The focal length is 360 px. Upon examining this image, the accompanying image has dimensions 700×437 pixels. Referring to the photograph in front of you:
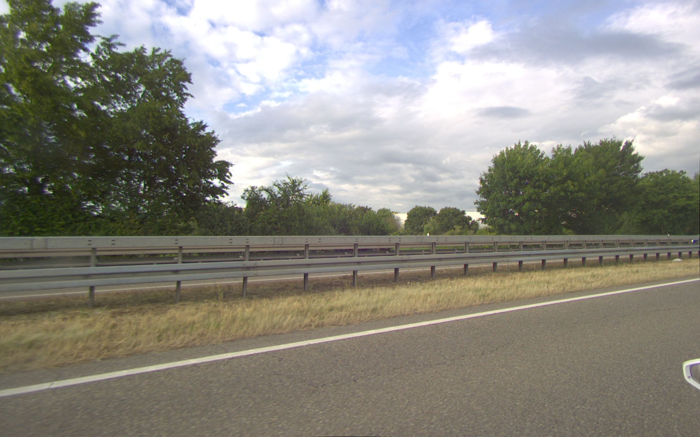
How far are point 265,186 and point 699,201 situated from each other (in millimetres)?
55224

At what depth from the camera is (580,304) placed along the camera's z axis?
6.52 m

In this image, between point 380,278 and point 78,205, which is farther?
point 78,205

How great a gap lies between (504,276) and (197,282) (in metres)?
7.66

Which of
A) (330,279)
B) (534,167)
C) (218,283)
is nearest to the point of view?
(218,283)

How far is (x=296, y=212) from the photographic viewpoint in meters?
21.6

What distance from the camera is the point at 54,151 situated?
15.4 m

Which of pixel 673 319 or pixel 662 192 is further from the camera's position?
pixel 662 192

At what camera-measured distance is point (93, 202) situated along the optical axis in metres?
16.4

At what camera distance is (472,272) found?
35.8ft

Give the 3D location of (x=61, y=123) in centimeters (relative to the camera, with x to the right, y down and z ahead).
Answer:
(-1224, -393, 1511)

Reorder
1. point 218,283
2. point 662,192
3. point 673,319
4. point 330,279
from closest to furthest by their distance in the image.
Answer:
point 673,319 < point 218,283 < point 330,279 < point 662,192

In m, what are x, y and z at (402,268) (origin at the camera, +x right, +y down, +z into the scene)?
(1.58, 1.44, 11.38)

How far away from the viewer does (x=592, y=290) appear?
7.89 metres

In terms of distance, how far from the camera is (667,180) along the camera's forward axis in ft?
155

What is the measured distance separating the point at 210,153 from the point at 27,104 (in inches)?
280

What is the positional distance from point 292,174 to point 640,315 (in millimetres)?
17967

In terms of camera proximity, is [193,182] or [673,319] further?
[193,182]

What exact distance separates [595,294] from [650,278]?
3748 mm

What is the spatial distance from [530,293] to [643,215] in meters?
56.7

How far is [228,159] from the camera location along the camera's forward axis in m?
18.8

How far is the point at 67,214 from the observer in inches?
607

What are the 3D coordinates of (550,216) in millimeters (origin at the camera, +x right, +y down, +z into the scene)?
(18804, -424, 34086)
